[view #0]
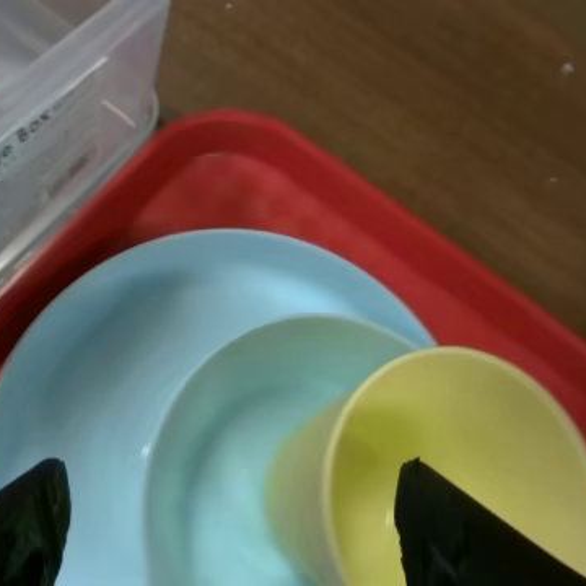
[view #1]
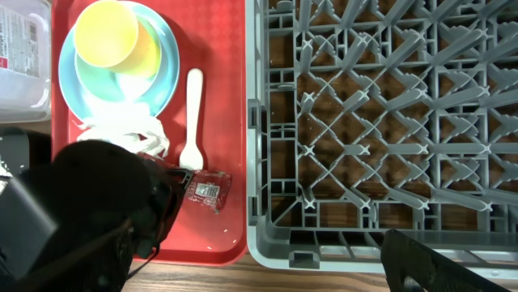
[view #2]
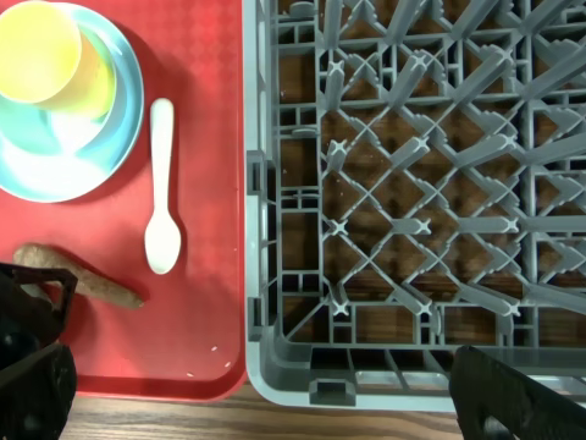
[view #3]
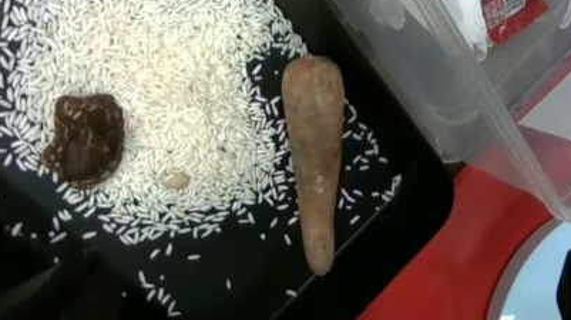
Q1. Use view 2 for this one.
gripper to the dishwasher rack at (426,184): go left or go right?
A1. Right.

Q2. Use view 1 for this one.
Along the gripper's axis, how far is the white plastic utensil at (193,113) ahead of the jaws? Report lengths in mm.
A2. 277 millimetres.

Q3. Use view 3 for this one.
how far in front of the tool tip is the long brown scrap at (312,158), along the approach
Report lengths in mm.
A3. 133 millimetres.

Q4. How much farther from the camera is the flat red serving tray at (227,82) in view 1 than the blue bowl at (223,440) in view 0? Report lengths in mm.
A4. 163 millimetres.

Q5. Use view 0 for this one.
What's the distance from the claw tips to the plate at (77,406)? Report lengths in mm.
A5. 118 millimetres.

